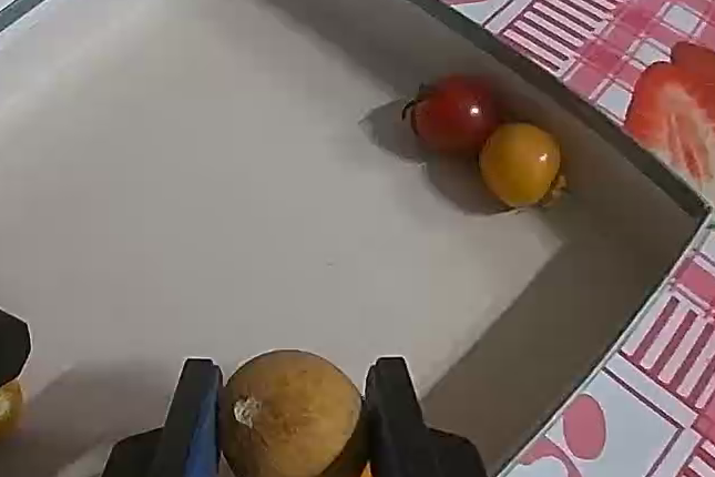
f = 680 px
1. A gripper starting at the camera moves straight at a fixed speed. Which of the red tomato at pixel (451, 115) or the small yellow-brown round fruit at pixel (292, 410) takes more time to reach?
A) the small yellow-brown round fruit
B) the red tomato
B
2. If one person said the red tomato at pixel (451, 115) is left of the small yellow-brown round fruit at pixel (292, 410) and another said the small yellow-brown round fruit at pixel (292, 410) is left of the red tomato at pixel (451, 115), which claim would be right, the first claim or the second claim?
A) the first claim
B) the second claim
B
3. Suppose a light puff of air blows the red tomato at pixel (451, 115) slightly toward the camera's left. Do the red tomato at pixel (451, 115) and the small yellow-brown round fruit at pixel (292, 410) end up further apart or closer together?
A) closer together
B) further apart
A
4. Leaving out the nearer of the small yellow-brown round fruit at pixel (292, 410) and the red tomato at pixel (451, 115) to the camera, is the small yellow-brown round fruit at pixel (292, 410) the one left?
A) yes
B) no
B
5. A scanner reads this picture one horizontal line at a time, beginning with the top line. Which of the small yellow-brown round fruit at pixel (292, 410) or the red tomato at pixel (451, 115) does it reach first?
A) the red tomato
B) the small yellow-brown round fruit
A
